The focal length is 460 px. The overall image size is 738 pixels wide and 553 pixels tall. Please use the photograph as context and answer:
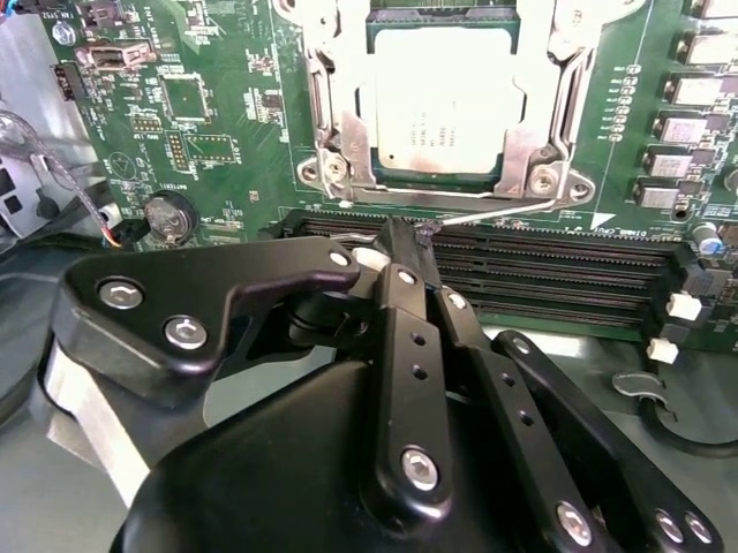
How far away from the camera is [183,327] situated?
7.4 centimetres

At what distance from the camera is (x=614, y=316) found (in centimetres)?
17.0

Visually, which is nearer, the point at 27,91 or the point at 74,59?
the point at 74,59

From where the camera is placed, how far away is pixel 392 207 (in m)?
0.169

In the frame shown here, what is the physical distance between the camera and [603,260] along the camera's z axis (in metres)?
0.160

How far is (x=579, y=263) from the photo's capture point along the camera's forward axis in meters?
0.162

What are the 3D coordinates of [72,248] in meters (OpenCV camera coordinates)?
(-0.165, -0.014, 0.252)

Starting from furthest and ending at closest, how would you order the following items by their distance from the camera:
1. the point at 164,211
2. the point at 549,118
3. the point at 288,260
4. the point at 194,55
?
the point at 164,211 > the point at 194,55 > the point at 549,118 > the point at 288,260

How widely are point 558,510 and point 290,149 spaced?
0.141 m

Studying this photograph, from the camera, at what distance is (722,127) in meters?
0.127

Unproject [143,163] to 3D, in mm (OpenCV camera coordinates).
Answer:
(-93, -46, 187)

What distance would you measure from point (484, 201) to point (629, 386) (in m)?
0.085

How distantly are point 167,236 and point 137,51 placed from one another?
7.6cm

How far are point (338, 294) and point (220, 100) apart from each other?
0.315ft

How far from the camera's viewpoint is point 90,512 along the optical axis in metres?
0.136

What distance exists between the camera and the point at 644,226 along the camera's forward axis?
0.151 m

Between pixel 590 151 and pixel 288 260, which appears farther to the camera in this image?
pixel 590 151

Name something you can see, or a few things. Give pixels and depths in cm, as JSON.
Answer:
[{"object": "cpu cover", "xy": [347, 128], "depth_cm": 14.9}, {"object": "thin locking lever", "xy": [490, 212], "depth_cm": 15.8}]
